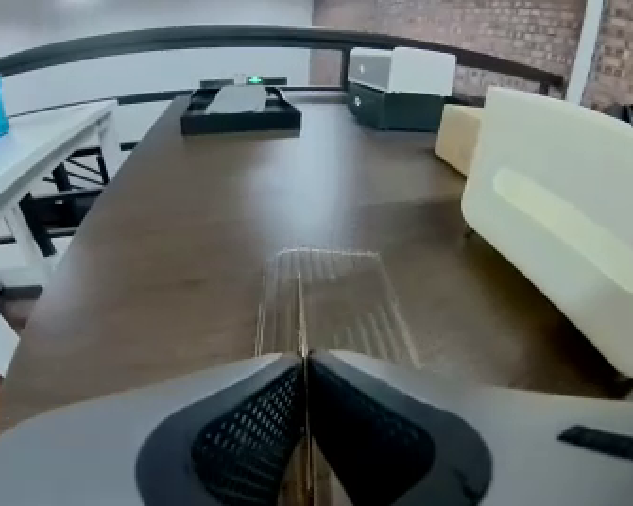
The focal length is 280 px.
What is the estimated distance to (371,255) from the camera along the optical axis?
0.232 metres

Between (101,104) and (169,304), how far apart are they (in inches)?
35.42

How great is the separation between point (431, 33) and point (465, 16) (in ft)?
1.627

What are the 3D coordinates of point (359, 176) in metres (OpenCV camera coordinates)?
(0.056, -0.097, 0.352)

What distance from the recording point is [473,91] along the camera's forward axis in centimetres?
214.2

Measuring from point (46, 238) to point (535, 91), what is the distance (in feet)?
10.492

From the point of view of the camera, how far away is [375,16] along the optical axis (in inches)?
121.15

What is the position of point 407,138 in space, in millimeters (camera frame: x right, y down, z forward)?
(175, -214, 500)

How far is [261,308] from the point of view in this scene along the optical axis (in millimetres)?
186

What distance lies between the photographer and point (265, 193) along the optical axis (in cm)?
30.3

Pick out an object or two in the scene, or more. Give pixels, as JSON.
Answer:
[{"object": "thin clear lid", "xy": [322, 297]}, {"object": "box", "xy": [615, 225]}]

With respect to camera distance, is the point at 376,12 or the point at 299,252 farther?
the point at 376,12

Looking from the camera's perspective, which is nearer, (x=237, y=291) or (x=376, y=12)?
(x=237, y=291)

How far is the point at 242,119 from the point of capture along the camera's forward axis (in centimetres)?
46.8

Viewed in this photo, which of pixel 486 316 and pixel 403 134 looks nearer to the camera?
pixel 486 316

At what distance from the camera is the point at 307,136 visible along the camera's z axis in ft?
1.549

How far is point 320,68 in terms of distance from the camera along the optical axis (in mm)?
5104

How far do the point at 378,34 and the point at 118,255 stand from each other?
1.168m
